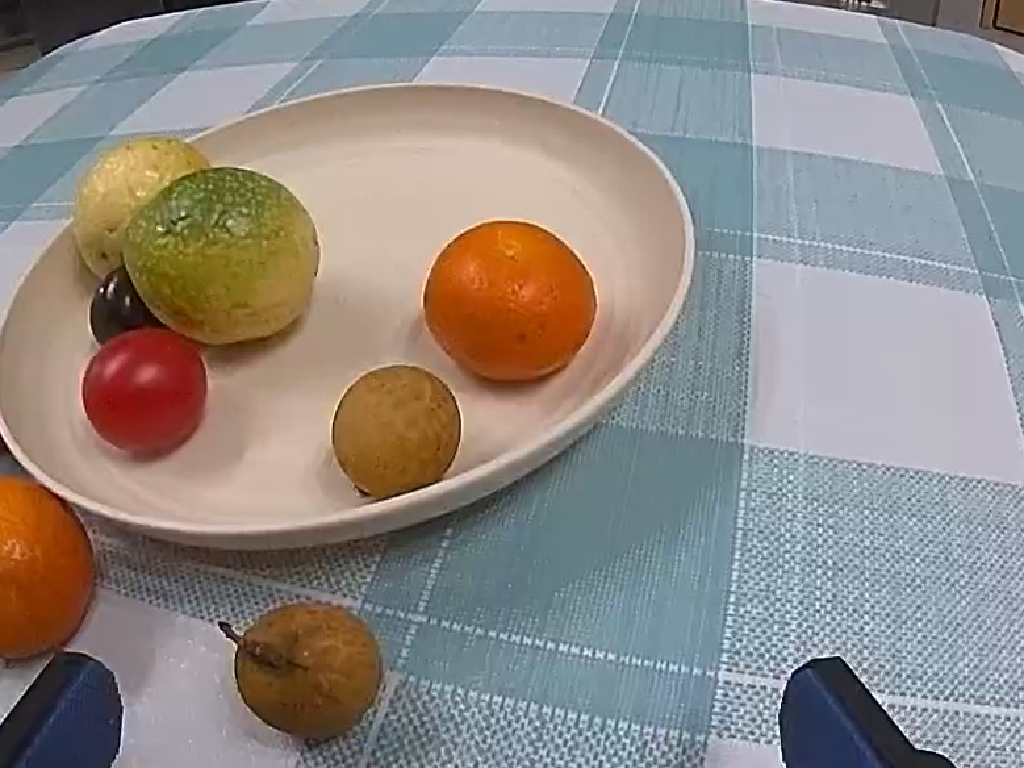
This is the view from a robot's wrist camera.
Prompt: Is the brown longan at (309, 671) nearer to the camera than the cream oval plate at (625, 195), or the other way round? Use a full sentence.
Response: Of the cream oval plate at (625, 195) and the brown longan at (309, 671), the shallower in depth is the brown longan.

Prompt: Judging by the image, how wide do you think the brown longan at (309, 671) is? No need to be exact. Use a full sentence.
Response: A gripper closing on the brown longan at (309, 671) needs an opening of about 0.03 meters.

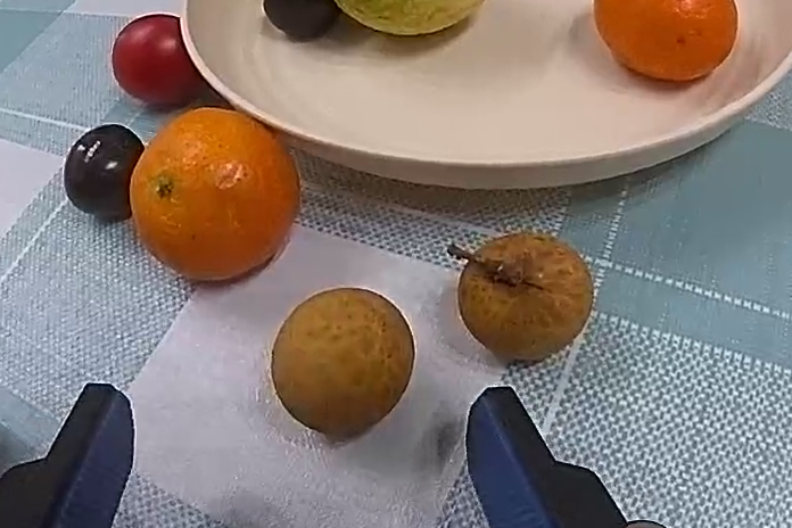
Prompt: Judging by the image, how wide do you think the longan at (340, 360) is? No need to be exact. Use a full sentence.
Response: A gripper closing on the longan at (340, 360) needs an opening of about 0.03 meters.

